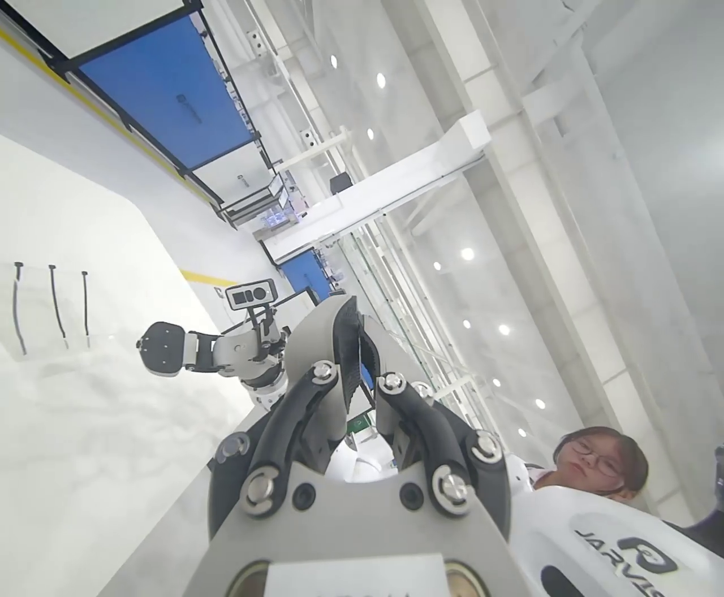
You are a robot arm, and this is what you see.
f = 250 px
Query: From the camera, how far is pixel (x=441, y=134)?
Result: Around 322.1 centimeters.
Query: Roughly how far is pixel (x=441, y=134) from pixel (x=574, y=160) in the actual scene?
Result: Around 149.3 centimeters.
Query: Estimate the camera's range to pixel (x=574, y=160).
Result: Around 243.0 centimeters.
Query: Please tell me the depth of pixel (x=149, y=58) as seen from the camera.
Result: Around 139.3 centimeters.
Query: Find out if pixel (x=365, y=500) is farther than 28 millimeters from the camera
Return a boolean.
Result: True
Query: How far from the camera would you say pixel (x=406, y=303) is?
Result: Around 507.8 centimeters.
